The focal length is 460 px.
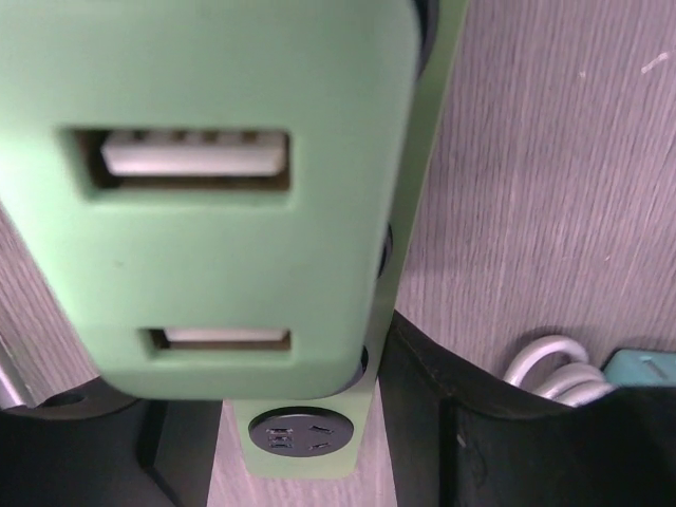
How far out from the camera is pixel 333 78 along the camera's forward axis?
4.1 centimetres

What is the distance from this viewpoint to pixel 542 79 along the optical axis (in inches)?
5.71

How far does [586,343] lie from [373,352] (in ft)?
0.451

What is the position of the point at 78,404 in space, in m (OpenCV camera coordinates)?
(-0.039, 0.023, 0.066)

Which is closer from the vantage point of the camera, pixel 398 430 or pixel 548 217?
pixel 398 430

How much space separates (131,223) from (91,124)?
12mm

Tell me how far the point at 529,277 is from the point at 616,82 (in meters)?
0.074

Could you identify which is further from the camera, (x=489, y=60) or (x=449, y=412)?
(x=489, y=60)

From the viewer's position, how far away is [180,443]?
0.280ft

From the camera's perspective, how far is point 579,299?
0.634 ft

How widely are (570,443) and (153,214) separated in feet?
0.153

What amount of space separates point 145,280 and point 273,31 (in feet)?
0.110

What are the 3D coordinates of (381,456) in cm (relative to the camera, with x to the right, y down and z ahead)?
(2.2, 10.5, 23.6)

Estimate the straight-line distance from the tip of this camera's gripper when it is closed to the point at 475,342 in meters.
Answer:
0.090

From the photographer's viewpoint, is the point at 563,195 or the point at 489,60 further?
the point at 563,195

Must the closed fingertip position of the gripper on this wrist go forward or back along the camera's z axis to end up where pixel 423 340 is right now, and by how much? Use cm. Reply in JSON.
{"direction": "back", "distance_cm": 3.9}

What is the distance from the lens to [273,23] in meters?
0.037

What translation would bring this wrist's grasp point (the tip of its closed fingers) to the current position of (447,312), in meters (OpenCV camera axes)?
(0.057, 0.004, 0.041)

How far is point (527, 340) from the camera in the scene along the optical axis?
7.99 inches

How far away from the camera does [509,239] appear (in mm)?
174

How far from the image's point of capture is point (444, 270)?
7.05 inches

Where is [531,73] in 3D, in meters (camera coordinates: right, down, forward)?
(0.059, -0.055, 0.144)

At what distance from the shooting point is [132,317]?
0.194ft

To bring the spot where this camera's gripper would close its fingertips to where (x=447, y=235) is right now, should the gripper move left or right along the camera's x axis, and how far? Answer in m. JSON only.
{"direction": "right", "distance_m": 0.052}

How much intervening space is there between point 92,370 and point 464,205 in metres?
0.165

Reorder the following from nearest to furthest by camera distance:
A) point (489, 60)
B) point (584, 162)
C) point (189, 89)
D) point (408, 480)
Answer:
1. point (189, 89)
2. point (408, 480)
3. point (489, 60)
4. point (584, 162)

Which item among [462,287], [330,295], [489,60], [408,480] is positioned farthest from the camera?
[462,287]
